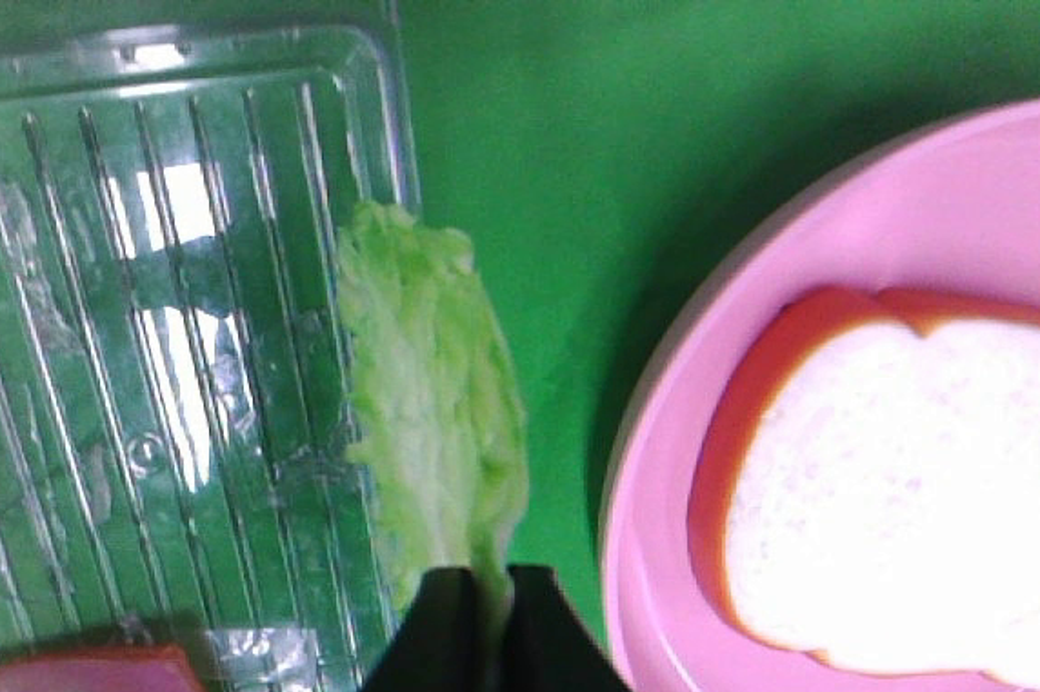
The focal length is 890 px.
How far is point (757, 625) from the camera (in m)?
0.233
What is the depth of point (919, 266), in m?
0.226
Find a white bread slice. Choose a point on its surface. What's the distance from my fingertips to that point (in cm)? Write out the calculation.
Where the fingertips would meet: at (481, 631), depth ≈ 12.1 cm
White bread slice: at (882, 513), depth ≈ 22.7 cm
Ahead = object depth - fingertip depth = 22.7 - 12.1 = 10.6 cm
Right of the fingertips ≈ 10.1 cm
Down from the fingertips ≈ -0.2 cm
Straight-line distance = √(ahead² + right² + down²) = √(10.6² + 10.1² + (-0.2)²) = 14.6 cm
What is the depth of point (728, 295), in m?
0.189
